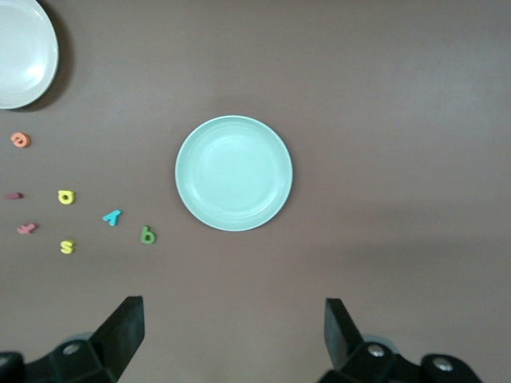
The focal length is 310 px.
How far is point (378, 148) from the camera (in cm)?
53.6
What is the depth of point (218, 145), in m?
0.537
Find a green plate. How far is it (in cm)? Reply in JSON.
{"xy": [233, 172], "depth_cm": 54.5}
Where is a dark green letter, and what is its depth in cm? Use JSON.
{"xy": [148, 234], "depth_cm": 57.2}
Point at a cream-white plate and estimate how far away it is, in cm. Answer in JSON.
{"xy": [20, 48], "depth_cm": 52.2}
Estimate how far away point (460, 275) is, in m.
0.569
